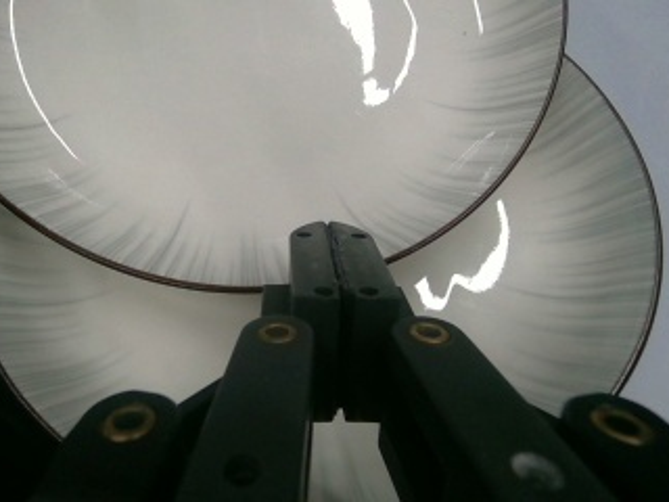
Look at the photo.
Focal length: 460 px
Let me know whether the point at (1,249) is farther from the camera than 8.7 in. No
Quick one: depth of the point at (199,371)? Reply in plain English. Seen from the camera, the point at (199,371) lies at a depth of 4.9 in.
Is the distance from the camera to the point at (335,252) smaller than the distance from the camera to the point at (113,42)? Yes
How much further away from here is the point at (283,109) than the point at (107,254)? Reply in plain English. From the viewpoint, the point at (283,109) is farther than the point at (107,254) by approximately 1.7 in.
